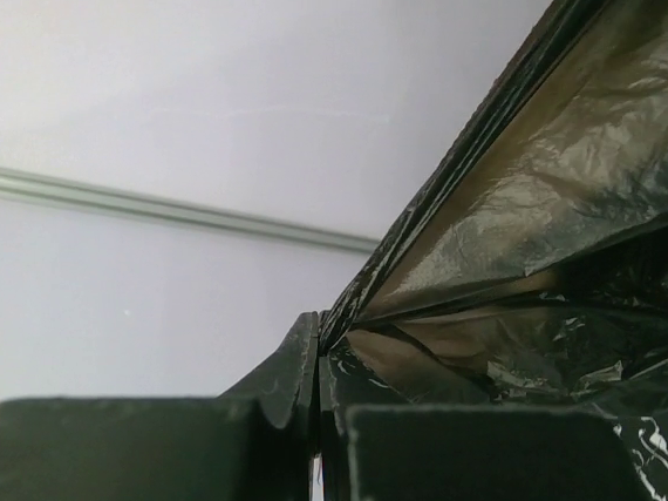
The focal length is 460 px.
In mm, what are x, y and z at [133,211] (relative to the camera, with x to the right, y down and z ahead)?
(-299, -57, 673)

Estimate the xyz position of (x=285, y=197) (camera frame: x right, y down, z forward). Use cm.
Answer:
(-8.4, -9.0, 78.6)

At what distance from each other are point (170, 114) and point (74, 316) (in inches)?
12.17

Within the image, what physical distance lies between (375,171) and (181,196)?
0.330 meters

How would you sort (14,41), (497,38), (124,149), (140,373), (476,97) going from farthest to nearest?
1. (476,97)
2. (497,38)
3. (124,149)
4. (14,41)
5. (140,373)

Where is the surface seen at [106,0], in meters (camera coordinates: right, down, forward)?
(-0.277, -0.303, 0.554)

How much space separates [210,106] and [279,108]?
102mm

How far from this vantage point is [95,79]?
1.953 feet

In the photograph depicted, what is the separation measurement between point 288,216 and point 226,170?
0.141m

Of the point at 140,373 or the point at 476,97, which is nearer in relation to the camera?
the point at 140,373

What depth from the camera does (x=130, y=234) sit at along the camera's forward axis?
64.6 cm

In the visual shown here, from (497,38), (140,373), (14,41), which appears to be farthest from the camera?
(497,38)

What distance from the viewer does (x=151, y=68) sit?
610 millimetres

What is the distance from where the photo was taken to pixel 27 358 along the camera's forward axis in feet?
1.487

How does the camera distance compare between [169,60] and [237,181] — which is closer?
[169,60]

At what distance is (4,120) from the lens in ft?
1.932

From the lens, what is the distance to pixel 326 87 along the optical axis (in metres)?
0.693

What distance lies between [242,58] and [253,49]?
20mm

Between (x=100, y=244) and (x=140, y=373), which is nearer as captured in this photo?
(x=140, y=373)

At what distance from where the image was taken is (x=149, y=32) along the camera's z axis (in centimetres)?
58.6

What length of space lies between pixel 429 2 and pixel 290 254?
16.87 inches

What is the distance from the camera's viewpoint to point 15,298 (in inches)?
19.59

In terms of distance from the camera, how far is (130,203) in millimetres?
672
